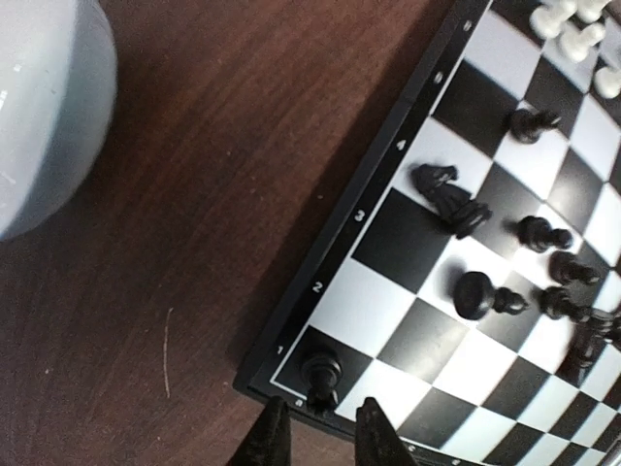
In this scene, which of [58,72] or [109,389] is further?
[109,389]

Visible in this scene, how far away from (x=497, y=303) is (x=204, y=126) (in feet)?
0.480

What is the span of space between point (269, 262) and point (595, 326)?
0.519ft

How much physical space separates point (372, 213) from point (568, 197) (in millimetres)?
94

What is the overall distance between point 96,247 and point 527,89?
0.717 ft

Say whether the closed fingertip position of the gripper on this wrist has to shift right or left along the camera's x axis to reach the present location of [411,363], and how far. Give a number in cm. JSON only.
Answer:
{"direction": "right", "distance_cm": 3.8}

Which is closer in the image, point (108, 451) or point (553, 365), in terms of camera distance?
point (553, 365)

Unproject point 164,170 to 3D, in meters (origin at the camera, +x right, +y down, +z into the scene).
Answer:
(-0.071, -0.033, 0.136)

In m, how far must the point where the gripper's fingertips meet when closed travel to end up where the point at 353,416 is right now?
0.051

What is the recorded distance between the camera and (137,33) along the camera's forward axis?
4.94 inches

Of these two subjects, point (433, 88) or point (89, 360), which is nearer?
point (433, 88)

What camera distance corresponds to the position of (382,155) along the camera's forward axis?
0.119m

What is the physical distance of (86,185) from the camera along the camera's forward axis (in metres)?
0.137

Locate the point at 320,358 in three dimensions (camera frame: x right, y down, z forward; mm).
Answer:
(0, 47, 128)

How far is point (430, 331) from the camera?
12.8 cm

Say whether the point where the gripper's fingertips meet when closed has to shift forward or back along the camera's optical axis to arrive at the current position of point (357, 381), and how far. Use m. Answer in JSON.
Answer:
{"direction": "forward", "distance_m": 0.039}

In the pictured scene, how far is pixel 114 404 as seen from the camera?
0.510ft

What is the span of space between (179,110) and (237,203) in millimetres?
52

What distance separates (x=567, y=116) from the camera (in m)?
0.113

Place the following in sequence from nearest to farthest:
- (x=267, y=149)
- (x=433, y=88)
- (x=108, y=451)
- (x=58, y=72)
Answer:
(x=58, y=72)
(x=433, y=88)
(x=267, y=149)
(x=108, y=451)

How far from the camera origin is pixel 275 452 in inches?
2.75

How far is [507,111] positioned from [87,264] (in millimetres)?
214

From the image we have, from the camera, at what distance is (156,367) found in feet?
0.494

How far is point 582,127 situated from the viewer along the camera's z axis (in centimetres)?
11.4

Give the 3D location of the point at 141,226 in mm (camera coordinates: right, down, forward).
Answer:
(-85, -8, 140)

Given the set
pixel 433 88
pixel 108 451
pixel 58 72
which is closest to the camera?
pixel 58 72

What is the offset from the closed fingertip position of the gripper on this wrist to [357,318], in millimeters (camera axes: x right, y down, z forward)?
(14, -23, 35)
